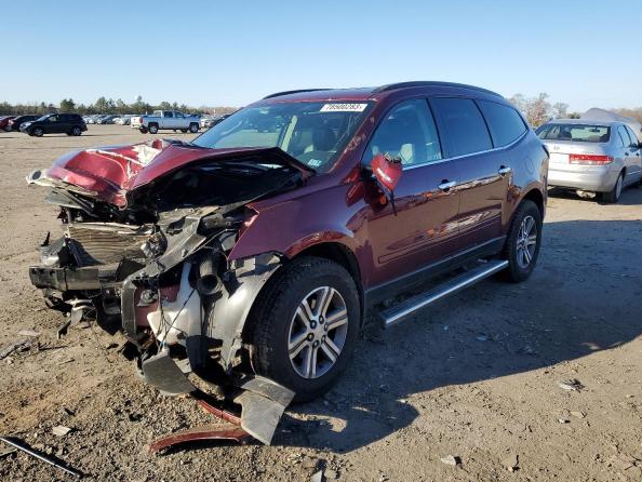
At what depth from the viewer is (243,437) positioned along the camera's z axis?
107 inches

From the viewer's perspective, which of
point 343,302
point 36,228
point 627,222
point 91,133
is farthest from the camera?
point 91,133

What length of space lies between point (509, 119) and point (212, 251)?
13.0ft

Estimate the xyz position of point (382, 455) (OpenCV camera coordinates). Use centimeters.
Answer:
(32, 114, 274)

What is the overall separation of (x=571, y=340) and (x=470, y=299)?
1.08 m

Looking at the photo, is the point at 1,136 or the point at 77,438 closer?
the point at 77,438

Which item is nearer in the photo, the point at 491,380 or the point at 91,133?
the point at 491,380

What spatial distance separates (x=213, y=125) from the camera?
15.8 feet

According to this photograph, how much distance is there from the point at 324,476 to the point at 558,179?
383 inches

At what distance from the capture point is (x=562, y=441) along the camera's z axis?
2.91m

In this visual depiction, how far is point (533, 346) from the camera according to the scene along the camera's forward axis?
4132 millimetres

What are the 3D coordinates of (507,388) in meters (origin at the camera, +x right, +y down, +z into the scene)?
(1.25, 0.99, 3.48)

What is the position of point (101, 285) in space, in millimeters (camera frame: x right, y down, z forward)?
(-1307, 267, 3038)

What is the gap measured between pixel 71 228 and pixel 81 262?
293 millimetres

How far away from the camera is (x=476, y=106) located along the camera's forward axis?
16.2 ft

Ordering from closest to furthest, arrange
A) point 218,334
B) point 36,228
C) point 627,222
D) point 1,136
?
point 218,334, point 36,228, point 627,222, point 1,136

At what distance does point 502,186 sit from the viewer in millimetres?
4988

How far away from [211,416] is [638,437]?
2444 millimetres

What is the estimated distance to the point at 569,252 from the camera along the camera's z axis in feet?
22.8

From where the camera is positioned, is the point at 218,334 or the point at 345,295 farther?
the point at 345,295

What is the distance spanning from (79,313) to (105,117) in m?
75.7

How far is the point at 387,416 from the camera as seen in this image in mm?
3103

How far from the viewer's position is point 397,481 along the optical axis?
101 inches
